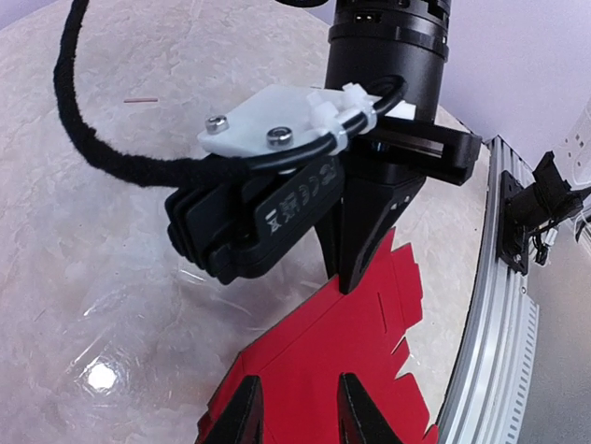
what's the real distance the spot at x=436, y=327 to the spot at x=495, y=141
I need it in inches. No need to be exact. 18
Which one is more in the foreground, the spot at x=175, y=356 or the spot at x=495, y=141? spot at x=175, y=356
Along the viewing direction, how far away is the spot at x=519, y=96, in inches? No need to be exact. 20
Distance from the spot at x=490, y=311 to the spot at x=175, y=356, in inches? No need to be exact. 14
For the log: distance between the spot at x=199, y=72 and the spot at x=519, y=96, in inches? No need to be exact. 22
What is the distance between the camera and the spot at x=192, y=314, in inches? No need to be exact. 9
camera to the spot at x=199, y=72 distance pls
I need it in inches. No need to be exact. 14
